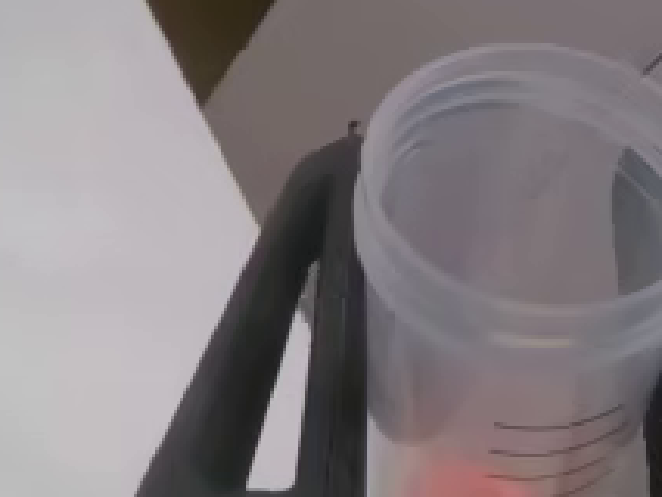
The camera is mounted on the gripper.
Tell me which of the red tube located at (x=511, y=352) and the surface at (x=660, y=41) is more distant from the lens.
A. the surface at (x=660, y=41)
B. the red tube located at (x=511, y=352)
A.
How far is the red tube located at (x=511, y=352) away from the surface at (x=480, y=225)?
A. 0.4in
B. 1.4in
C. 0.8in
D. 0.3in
B.
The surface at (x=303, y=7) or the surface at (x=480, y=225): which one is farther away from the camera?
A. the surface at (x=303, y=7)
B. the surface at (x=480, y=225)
A.
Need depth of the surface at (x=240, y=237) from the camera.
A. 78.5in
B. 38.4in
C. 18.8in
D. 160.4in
C.
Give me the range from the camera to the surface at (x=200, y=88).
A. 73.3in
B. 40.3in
A.
